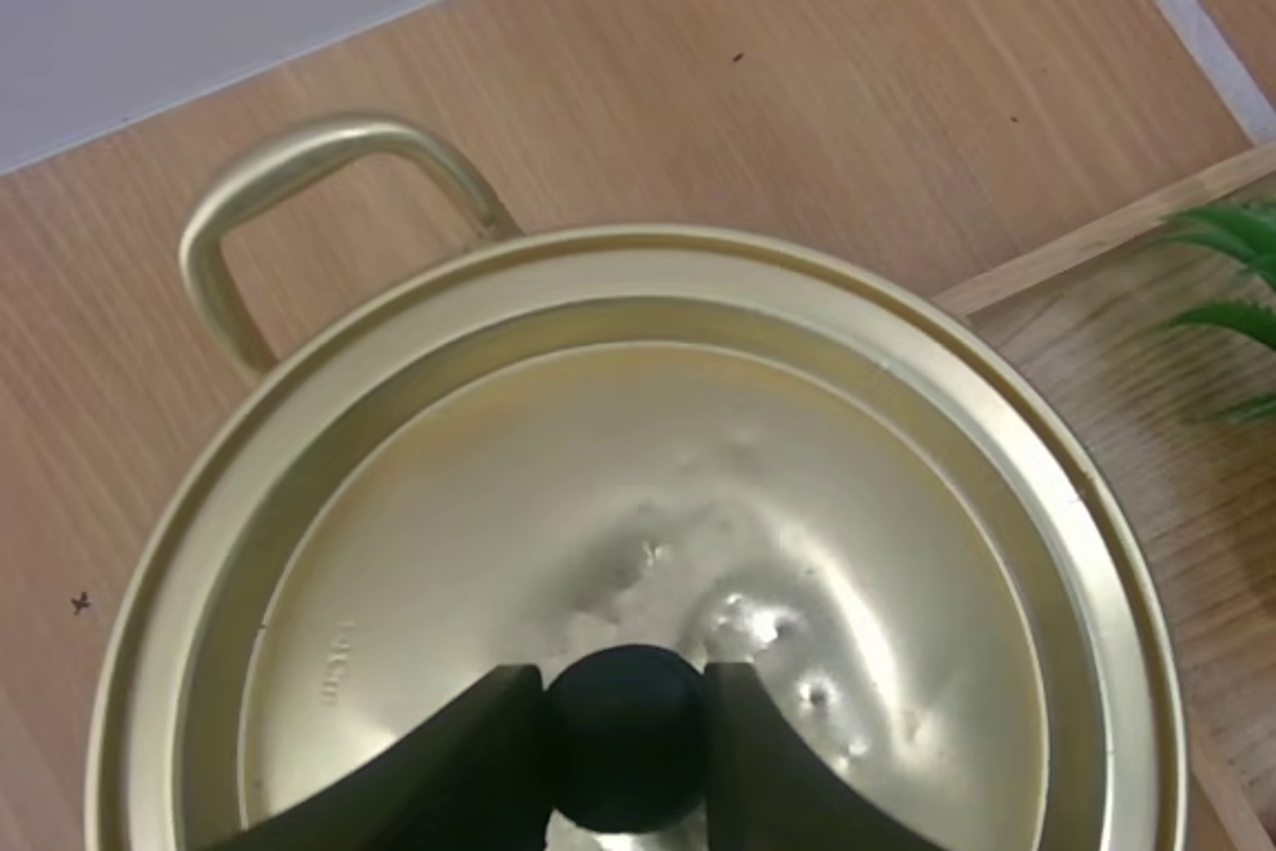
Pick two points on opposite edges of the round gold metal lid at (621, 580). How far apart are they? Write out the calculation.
Real size: about 16.4 cm
Opposite edges: (160, 529), (1164, 642)
Apparent size = sqrt((1164 - 160)^2 + (642 - 529)^2) = 1010 px
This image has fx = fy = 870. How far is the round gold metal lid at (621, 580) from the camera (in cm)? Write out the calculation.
Depth = focal length * real size / apparent size = 870 * 16.4 / 1010 = 14.1 cm
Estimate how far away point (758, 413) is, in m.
0.150
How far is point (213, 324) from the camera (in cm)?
14.4
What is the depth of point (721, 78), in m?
0.246
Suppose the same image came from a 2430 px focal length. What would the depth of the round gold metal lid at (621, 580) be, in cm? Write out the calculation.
Depth = focal length * real size / apparent size = 2430 * 16.4 / 1010 = 39.5 cm
